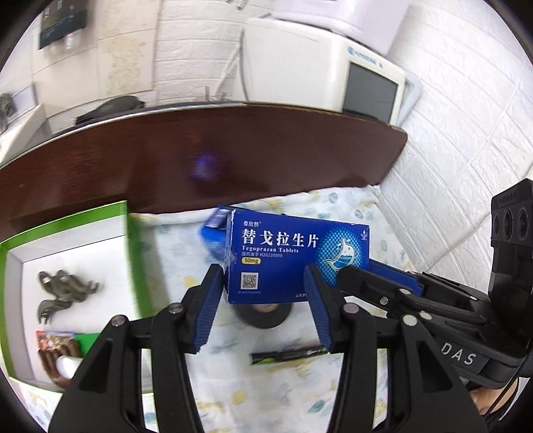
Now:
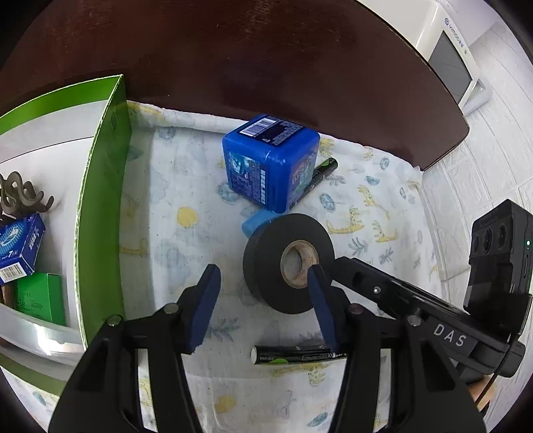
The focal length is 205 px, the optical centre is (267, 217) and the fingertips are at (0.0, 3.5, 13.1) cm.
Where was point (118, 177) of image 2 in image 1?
[139, 265]
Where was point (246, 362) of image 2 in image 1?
[247, 365]
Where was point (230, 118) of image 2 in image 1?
[204, 209]
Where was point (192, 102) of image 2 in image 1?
[176, 204]
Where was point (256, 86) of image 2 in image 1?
[217, 178]
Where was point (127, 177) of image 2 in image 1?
[145, 264]
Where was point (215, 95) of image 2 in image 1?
[189, 195]
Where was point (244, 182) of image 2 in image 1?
[219, 253]
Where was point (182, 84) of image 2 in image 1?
[164, 196]
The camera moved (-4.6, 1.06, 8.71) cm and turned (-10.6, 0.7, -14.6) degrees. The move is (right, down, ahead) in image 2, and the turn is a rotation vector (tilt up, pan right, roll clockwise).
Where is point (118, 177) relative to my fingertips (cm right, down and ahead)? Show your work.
In image 1: (139, 265)
Lens distortion: too large to triangulate
Depth by eye ≈ 12.5 cm
Right of the camera ≈ -11.5 cm
Down from the camera ≈ -3.1 cm
From the fingertips = (right, down, depth) - fingertips = (-11.5, -3.1, 12.5) - (0.0, 3.5, 13.1) = (-11.5, -6.6, -0.6) cm
Would the fingertips close on that exact spot? no
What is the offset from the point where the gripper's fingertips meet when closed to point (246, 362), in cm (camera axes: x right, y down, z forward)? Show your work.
In image 1: (247, 365)
Lens distortion: too large to triangulate
Depth by eye ≈ 12.6 cm
Right of the camera ≈ -1.6 cm
Down from the camera ≈ 11.0 cm
From the fingertips = (right, down, depth) - fingertips = (-1.6, 11.0, 12.6) - (0.0, 3.5, 13.1) = (-1.6, 7.5, -0.5) cm
Would the fingertips close on that exact spot? no
